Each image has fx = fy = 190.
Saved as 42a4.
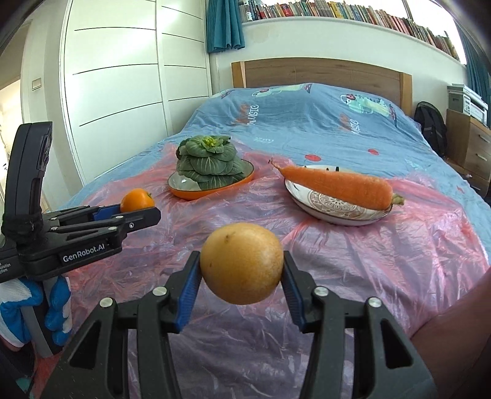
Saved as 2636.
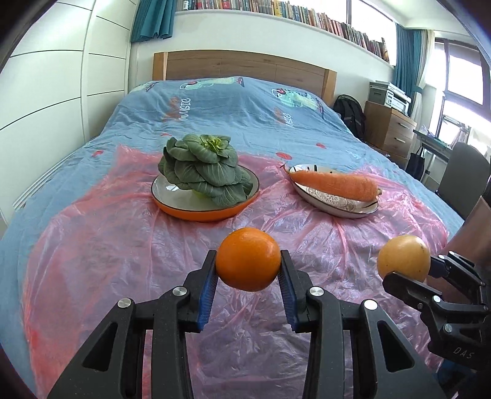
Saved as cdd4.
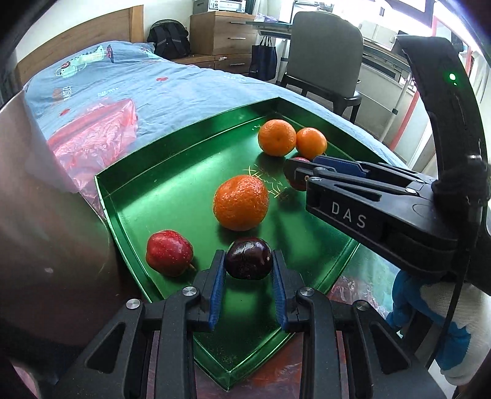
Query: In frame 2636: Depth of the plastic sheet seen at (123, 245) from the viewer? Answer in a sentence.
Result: Measured from the camera, the plastic sheet seen at (123, 245) is 6.9 inches away.
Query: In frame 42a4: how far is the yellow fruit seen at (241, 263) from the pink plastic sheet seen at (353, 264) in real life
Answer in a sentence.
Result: Taking depth into account, the pink plastic sheet seen at (353, 264) and the yellow fruit seen at (241, 263) are 5.1 inches apart.
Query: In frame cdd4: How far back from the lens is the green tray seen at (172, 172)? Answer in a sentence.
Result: Relative to the camera, the green tray seen at (172, 172) sits at a depth of 7.8 inches.
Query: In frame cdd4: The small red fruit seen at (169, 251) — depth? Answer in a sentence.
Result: From the lens, the small red fruit seen at (169, 251) is about 4.6 inches away.
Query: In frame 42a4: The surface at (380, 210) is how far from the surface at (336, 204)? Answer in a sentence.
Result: A string stretched from the surface at (336, 204) to the surface at (380, 210) would measure 2.8 inches.
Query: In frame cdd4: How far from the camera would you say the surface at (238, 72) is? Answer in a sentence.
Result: The surface at (238, 72) sits 54.7 inches from the camera.
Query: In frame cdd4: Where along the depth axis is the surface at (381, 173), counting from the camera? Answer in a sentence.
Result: The picture puts the surface at (381, 173) at a depth of 4.8 inches.
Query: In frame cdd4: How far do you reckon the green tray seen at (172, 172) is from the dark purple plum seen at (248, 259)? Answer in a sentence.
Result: The straight-line distance between the green tray seen at (172, 172) and the dark purple plum seen at (248, 259) is 5.7 inches.
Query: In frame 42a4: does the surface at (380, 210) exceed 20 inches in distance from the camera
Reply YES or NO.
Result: NO
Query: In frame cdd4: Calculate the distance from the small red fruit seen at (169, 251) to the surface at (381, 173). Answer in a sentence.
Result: The 3D distance between the small red fruit seen at (169, 251) and the surface at (381, 173) comes to 6.7 inches.
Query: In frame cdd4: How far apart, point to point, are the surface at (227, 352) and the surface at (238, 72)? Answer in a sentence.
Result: distance from the surface at (227, 352) to the surface at (238, 72) is roughly 72.6 inches
